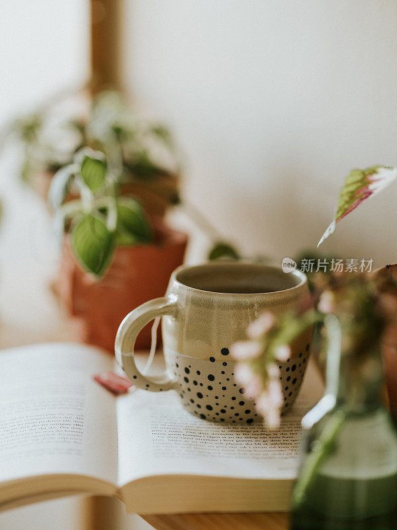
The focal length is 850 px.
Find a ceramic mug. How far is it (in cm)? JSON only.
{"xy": [213, 333], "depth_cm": 51.7}
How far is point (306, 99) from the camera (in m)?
0.675
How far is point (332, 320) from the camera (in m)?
0.414
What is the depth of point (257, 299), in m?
0.518
